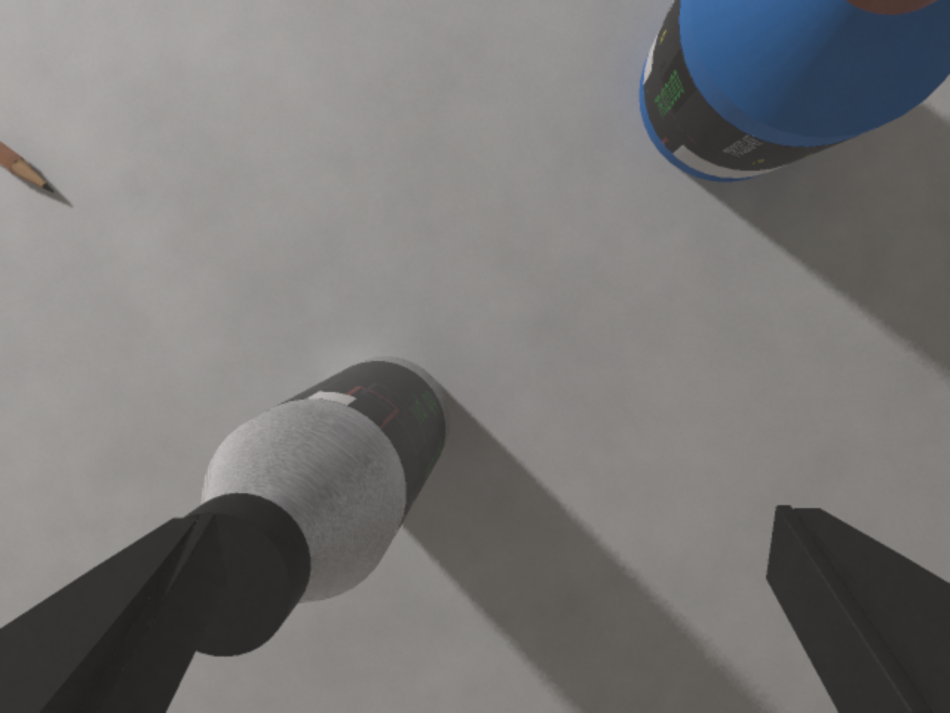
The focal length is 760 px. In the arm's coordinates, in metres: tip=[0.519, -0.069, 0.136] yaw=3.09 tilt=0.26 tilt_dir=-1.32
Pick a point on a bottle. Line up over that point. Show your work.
Bottle: at (318, 493)
Spot straight below the gripper: (528, 370)
Offset right in the picture: about -0.045 m
Offset up in the picture: about -0.009 m
Picture right, in the arm's axes = (cos(yaw), sin(yaw)) = (cos(3.09), sin(3.09)) = (-0.999, 0.052)
Picture up, in the arm's axes = (-sin(yaw), cos(yaw)) = (-0.052, -0.999)
Move = offset right * picture right + offset up * picture up = -0.045 * (-0.999, 0.052) + (-0.009) * (-0.052, -0.999) = (0.045, 0.007) m
Goal = tip + move = (0.519, -0.069) + (0.045, 0.007) = (0.564, -0.062) m
Distance to move = sqrt(0.045^2 + 0.007^2) = 0.046 m
Lined up before the move (within 0.02 m)? 0.046 >= 0.02, so no
